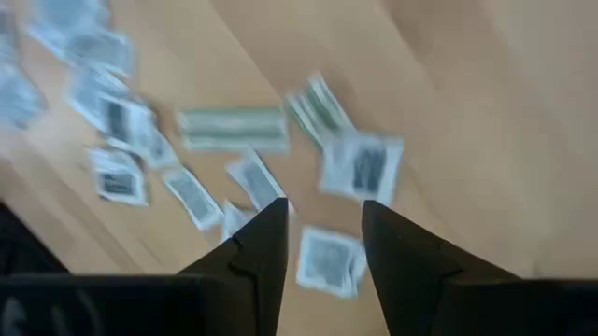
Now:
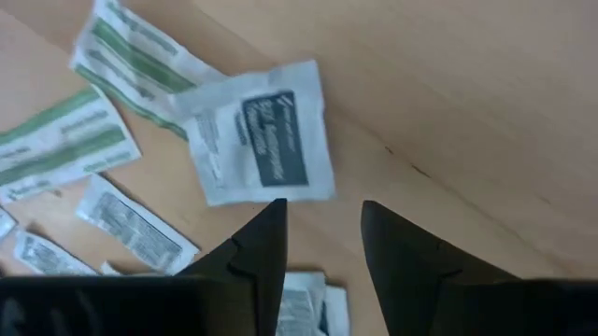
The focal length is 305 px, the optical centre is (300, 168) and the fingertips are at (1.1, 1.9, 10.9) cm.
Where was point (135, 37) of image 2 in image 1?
[325, 101]
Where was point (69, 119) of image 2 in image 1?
[255, 118]
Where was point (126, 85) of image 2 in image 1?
[307, 120]
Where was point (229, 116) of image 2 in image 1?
[351, 150]
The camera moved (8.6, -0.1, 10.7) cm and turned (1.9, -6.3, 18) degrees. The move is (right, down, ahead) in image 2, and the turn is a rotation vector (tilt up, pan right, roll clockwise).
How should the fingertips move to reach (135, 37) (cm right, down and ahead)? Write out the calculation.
In image 1: (325, 101)
Lens distortion: small
Without the rotation = (325, 101) rotated by (-1.9, 6.3, -18) degrees = (338, 101)
Shift in x = 338 - 135 = 203 px
Pixels from centre = 338 - 300 = 38 px
Depth = (focal length * move right - pixels from centre * move ahead) / shift = (305 * 8.6 - 38 * 10.7) / 203 = (2623 - 406.6) / 203 = 2216.4 / 203 = 10.9 cm
Right of the camera = (x - centre x) * depth / focal length = (135 - 300) * 10.9 / 305 = -5.9 cm
Down from the camera = (y - centre y) * depth / focal length = (37 - 168) * 10.9 / 305 = -4.7 cm
From the fingertips = (right, down, depth) - fingertips = (-5.9, -4.7, 10.9) - (1.1, 1.9, 10.9) = (-7.0, -6.6, 0.0) cm
Would the fingertips close on that exact spot? no
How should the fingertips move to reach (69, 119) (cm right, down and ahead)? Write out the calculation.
In image 1: (255, 118)
Lens distortion: small
Without the rotation = (255, 118) rotated by (-1.9, 6.3, -18) degrees = (277, 140)
Shift in x = 277 - 69 = 208 px
Pixels from centre = 277 - 300 = -23 px
Depth = (focal length * move right - pixels from centre * move ahead) / shift = (305 * 8.6 - (-23) * 10.7) / 208 = (2623 - (-246.1)) / 208 = 2869.1 / 208 = 13.8 cm
Right of the camera: about -10.6 cm
Down from the camera: about -2.3 cm
From the fingertips = (right, down, depth) - fingertips = (-10.6, -2.3, 13.8) - (1.1, 1.9, 10.9) = (-11.7, -4.2, 2.9) cm
Would the fingertips close on that exact spot? no
